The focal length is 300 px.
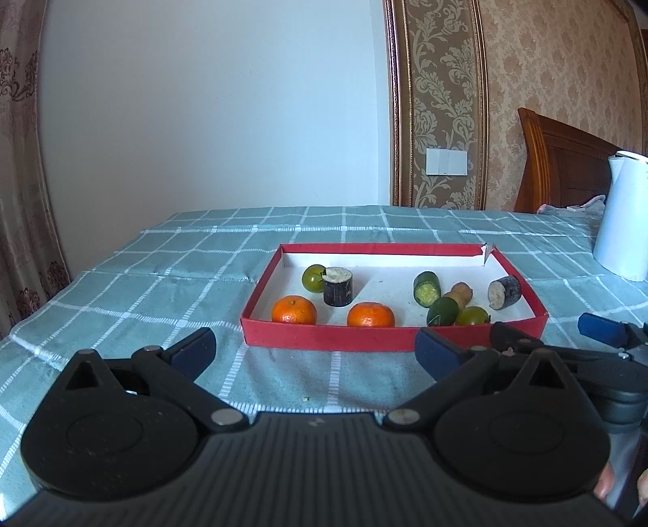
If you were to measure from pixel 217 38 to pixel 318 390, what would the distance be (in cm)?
96.9

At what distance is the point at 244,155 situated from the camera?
2.880 ft

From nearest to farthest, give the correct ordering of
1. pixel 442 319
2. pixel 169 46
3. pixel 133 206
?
pixel 442 319 < pixel 169 46 < pixel 133 206

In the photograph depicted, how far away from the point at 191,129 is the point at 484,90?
1.000 meters

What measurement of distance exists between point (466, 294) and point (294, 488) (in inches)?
12.57

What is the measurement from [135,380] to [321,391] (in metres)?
0.171

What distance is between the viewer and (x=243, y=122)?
838mm

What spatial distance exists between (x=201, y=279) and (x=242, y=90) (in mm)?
666

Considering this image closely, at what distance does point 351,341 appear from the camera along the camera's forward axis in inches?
10.16

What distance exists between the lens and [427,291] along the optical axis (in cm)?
31.5

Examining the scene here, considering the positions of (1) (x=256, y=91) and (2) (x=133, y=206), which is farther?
(2) (x=133, y=206)

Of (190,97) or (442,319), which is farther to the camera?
(190,97)

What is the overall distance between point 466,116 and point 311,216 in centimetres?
68.0

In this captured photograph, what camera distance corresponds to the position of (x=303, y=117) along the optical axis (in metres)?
0.860

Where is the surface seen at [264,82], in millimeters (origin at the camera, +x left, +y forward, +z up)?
(157, 798, 526)

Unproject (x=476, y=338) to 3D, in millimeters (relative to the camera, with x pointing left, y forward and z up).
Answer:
(-146, 241, -75)

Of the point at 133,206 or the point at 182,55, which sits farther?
the point at 133,206

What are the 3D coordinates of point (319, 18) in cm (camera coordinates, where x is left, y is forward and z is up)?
(-1.1, 73.4, 75.0)

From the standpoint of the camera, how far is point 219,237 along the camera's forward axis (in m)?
0.568

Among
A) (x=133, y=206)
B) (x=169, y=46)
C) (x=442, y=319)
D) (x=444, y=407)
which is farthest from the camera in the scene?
(x=133, y=206)

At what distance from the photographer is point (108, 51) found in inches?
25.46

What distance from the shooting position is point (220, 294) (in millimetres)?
370

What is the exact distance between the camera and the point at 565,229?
1.848ft
